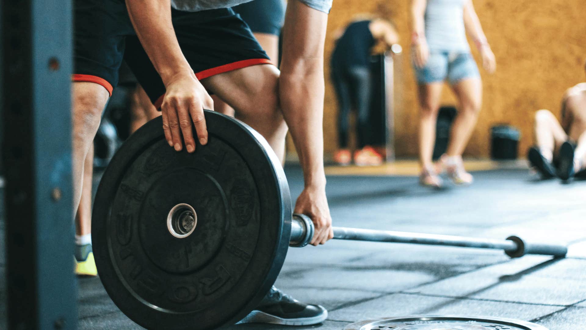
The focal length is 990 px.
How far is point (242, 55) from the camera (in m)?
2.896
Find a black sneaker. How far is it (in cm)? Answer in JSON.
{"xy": [285, 310], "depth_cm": 279.2}
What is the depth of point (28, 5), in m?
1.889
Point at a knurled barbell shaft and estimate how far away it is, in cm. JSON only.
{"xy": [417, 238], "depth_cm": 303.4}
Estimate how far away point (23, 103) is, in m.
1.899
